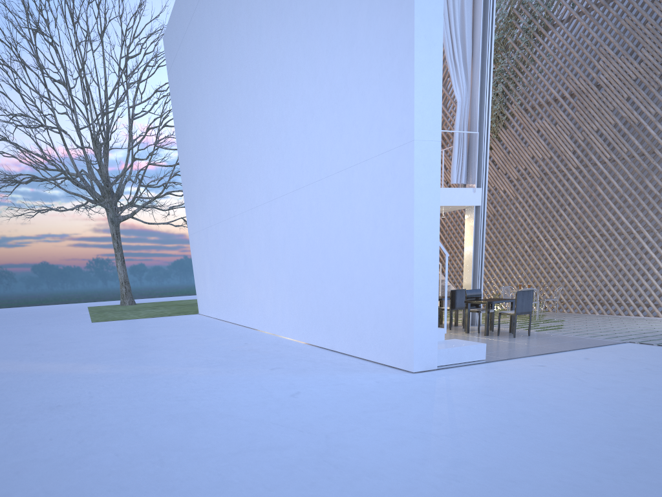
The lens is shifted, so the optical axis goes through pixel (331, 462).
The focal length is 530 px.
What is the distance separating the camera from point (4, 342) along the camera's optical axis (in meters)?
7.01

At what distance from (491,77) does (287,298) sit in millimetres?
2895

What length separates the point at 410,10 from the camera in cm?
296

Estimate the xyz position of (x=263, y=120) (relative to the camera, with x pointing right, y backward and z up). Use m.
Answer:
(-0.67, -5.30, 3.40)

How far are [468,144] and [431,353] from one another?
3.19 meters

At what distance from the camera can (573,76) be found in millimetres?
6152

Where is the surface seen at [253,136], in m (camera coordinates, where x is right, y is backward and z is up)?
(-0.83, -5.65, 3.46)

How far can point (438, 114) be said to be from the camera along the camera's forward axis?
316cm

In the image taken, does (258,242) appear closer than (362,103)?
No

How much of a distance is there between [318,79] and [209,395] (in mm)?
2730

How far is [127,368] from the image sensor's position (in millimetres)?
4466

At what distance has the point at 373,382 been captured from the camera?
11.2ft

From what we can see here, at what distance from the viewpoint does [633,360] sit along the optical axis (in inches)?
145

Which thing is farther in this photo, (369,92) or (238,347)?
(238,347)

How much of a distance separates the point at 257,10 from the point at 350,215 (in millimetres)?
2612

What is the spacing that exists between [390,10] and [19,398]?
331cm

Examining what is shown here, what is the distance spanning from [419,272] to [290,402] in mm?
1251

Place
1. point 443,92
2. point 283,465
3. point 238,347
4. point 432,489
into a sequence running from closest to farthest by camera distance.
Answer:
point 432,489, point 283,465, point 238,347, point 443,92

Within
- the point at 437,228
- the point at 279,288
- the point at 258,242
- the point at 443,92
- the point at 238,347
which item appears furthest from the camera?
the point at 443,92

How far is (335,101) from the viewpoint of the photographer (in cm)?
391

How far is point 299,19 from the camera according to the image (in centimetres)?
419

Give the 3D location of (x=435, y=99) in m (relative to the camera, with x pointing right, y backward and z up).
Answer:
(0.61, -3.13, 2.13)

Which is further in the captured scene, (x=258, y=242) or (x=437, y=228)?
(x=258, y=242)
